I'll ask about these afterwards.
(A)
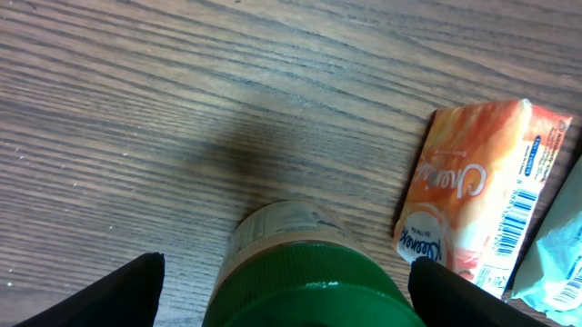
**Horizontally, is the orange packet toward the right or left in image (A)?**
Right.

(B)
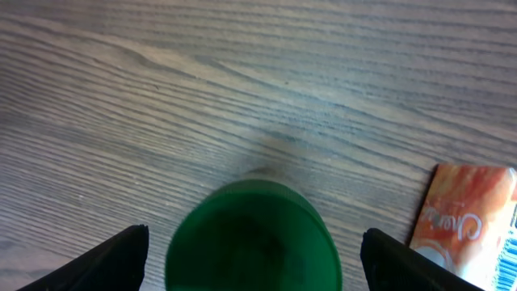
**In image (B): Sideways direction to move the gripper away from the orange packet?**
Left.

